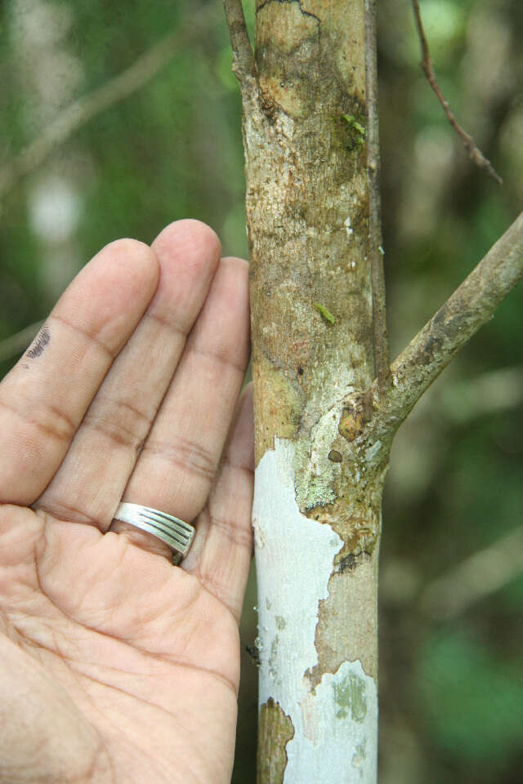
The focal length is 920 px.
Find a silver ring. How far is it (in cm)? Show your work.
Location: (158, 527)
Endpoints: (118, 505), (190, 543)
Size in the image = sqrt((190 - 118)^2 + (543 - 505)^2) = 81 px
Real size ≈ 2.0 cm
Depth = focal length * real size / size in the image = 920 * 2.0 / 81 = 22.7 cm
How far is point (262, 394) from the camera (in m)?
0.211
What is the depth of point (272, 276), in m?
0.208
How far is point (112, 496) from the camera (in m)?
0.226
